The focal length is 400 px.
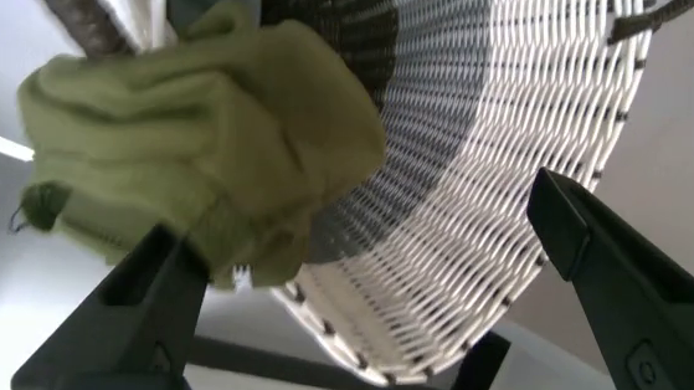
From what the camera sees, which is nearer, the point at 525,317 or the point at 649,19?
the point at 649,19

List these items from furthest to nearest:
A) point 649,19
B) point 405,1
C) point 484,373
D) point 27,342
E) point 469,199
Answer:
point 484,373
point 27,342
point 405,1
point 469,199
point 649,19

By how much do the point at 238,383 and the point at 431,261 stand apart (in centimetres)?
42.6

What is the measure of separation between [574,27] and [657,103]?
59.0 cm

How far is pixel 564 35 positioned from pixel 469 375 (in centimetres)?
86.4

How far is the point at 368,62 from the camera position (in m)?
0.524

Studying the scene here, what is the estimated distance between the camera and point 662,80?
74.8 centimetres

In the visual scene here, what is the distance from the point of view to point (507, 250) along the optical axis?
12.55 inches

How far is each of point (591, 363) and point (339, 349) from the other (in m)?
0.655

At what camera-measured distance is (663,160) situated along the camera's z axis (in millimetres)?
702

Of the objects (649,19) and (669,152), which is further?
(669,152)

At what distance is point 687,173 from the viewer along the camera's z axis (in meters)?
0.672

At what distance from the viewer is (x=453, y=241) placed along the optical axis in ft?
1.168

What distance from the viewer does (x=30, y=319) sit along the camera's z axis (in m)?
0.539

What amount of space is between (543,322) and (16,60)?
90.0 centimetres

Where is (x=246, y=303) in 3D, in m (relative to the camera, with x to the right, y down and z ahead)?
(-0.174, 0.187, 0.696)

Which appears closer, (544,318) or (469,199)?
(469,199)

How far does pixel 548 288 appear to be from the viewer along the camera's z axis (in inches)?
30.13

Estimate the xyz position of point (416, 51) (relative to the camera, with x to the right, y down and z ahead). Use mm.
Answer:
(80, -166, 464)

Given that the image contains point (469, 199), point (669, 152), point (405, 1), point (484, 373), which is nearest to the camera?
point (469, 199)

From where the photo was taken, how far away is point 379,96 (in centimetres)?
51.7

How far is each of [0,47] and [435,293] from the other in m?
0.546

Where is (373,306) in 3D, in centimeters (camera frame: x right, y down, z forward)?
(2.2, 9.3, 34.0)
